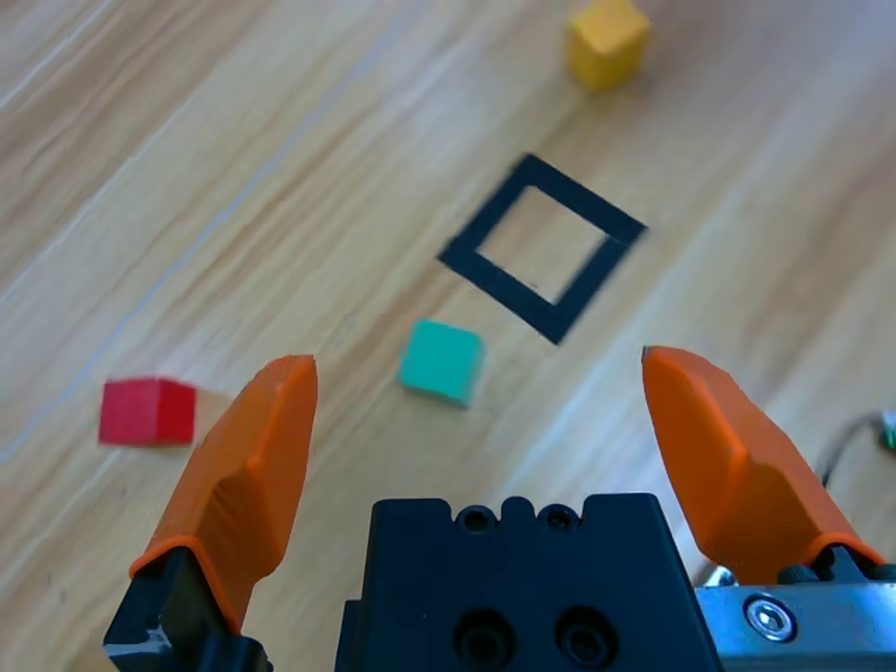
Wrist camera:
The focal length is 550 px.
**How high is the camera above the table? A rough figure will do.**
~0.35 metres.

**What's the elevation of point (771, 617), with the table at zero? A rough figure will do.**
~0.27 metres.

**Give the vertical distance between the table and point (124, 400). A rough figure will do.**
~0.04 metres.

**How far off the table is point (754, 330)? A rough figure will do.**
~0.00 metres.

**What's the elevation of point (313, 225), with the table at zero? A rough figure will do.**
~0.00 metres.

